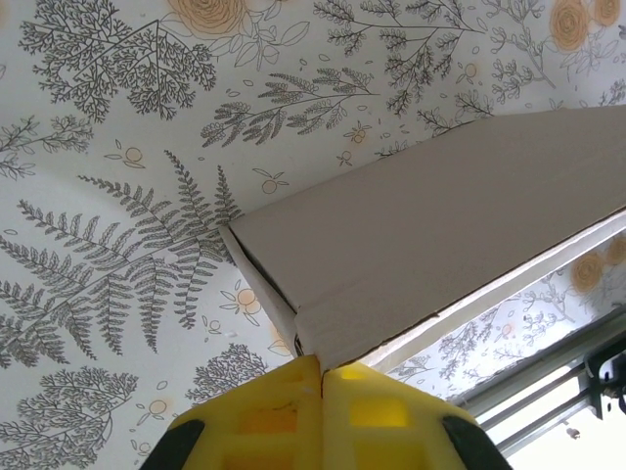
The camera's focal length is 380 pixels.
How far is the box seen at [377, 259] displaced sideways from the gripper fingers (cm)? 1.7 cm right, more or less.
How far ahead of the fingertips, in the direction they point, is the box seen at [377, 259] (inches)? 1.5 in.
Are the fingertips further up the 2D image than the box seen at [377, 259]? No.
